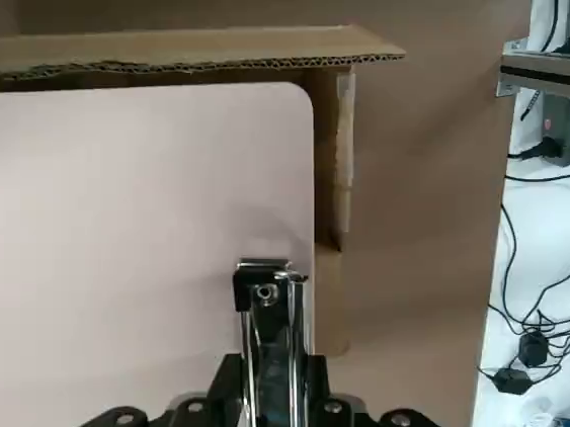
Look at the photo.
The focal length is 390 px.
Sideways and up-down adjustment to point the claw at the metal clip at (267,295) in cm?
left 0.3 centimetres, up 3.2 centimetres
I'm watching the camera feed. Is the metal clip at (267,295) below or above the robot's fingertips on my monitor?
above
